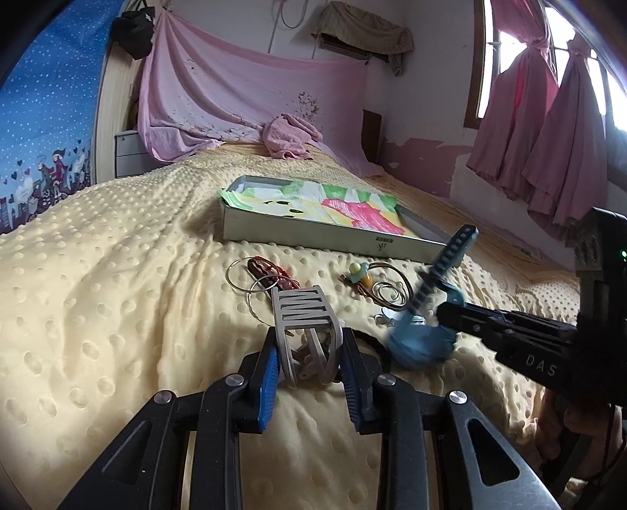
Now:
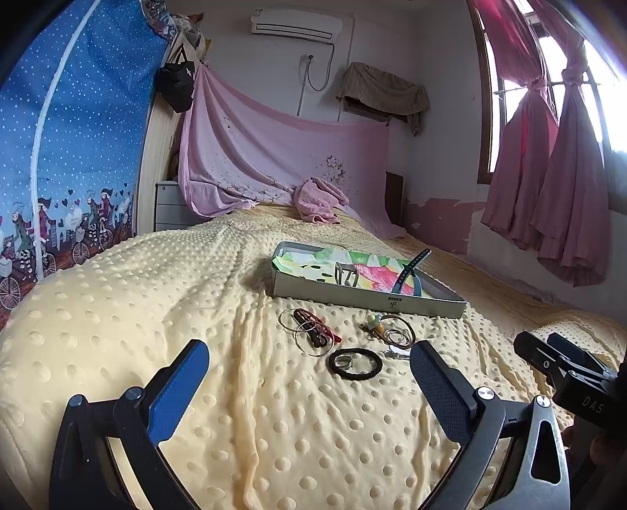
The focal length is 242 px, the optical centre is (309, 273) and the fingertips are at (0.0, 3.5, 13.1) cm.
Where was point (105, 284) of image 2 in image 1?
out of view
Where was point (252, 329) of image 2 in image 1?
[184, 295]
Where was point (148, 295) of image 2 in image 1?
[47, 268]
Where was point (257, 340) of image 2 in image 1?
[190, 312]
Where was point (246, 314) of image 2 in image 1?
[180, 272]
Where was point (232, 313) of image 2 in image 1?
[163, 272]
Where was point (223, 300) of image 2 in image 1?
[152, 254]
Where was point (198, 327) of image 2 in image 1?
[108, 303]
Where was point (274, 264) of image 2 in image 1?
[224, 198]
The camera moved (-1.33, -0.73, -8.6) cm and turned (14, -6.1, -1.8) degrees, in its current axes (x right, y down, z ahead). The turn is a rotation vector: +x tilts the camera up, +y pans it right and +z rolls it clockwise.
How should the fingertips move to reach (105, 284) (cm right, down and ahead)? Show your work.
Match in image 1: out of view, so can't triangulate
Depth ≈ 14.3 cm
Right of the camera ≈ -16.5 cm
Down from the camera ≈ 0.9 cm
From the fingertips = (right, down, depth) - fingertips = (-16.5, 0.9, 14.3) - (0.0, 3.5, 13.1) = (-16.5, -2.6, 1.2) cm
Between the fingers? no
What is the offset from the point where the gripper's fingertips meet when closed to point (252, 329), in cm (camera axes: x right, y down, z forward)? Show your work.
Match in image 1: (184, 295)
Lens distortion: too large to triangulate
Depth ≈ 24.1 cm
Right of the camera ≈ -5.9 cm
Down from the camera ≈ 5.8 cm
From the fingertips = (right, down, depth) - fingertips = (-5.9, 5.8, 24.1) - (0.0, 3.5, 13.1) = (-5.9, 2.3, 11.0) cm
Between the fingers? no
